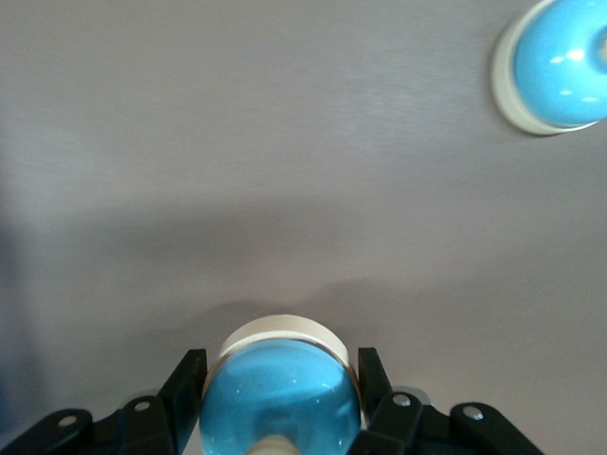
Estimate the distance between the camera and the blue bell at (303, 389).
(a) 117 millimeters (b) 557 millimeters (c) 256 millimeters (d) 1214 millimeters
(a)
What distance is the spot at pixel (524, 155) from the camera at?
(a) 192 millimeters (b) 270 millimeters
(a)
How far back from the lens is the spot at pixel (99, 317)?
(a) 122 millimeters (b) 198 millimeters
(b)
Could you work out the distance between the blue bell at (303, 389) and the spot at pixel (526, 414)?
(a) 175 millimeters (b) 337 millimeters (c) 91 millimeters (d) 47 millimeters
(a)
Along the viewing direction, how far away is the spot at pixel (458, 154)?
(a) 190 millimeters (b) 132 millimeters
(a)
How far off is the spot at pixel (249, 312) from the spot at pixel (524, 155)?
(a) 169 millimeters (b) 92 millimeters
(a)
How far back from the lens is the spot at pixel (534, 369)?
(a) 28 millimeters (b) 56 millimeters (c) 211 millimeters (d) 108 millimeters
(c)
